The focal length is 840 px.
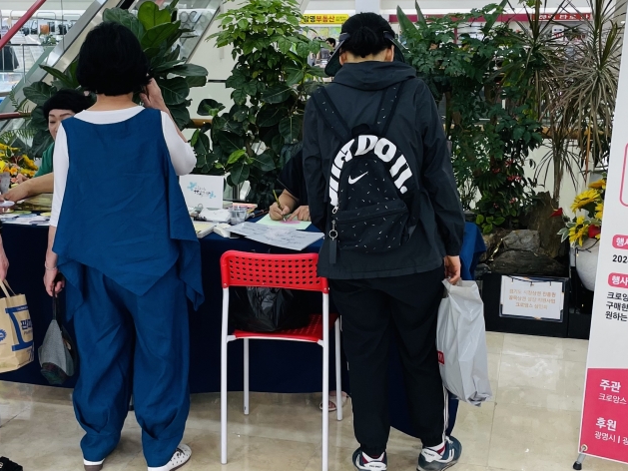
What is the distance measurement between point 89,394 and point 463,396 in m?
1.30

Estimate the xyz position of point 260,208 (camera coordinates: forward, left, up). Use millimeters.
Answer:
(3853, 248, 127)

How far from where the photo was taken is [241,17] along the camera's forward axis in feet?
12.9

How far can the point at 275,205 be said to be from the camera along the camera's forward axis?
3318 millimetres

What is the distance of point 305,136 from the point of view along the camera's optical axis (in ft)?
9.09

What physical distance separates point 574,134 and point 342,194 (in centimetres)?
226

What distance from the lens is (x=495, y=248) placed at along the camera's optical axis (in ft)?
15.5

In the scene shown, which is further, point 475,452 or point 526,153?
point 526,153

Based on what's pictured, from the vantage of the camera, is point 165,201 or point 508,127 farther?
point 508,127

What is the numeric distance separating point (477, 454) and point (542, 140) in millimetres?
2021

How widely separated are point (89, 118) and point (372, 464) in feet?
4.97

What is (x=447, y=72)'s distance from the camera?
4.36 m

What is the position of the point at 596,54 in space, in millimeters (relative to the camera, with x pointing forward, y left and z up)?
(4323, -1448, 931)

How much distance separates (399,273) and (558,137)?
2.19 meters

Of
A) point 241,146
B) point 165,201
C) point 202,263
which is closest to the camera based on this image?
point 165,201

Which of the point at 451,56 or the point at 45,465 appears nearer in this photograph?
the point at 45,465

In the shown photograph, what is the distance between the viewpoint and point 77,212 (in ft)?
9.10

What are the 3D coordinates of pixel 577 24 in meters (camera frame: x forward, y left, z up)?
(4.48, -1.40, 1.13)

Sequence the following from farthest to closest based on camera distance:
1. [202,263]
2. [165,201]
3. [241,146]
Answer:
[241,146] > [202,263] > [165,201]

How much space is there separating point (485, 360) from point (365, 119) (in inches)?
34.8

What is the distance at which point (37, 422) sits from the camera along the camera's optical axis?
3469 millimetres

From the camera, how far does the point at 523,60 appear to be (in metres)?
4.42

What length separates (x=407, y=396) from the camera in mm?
2991
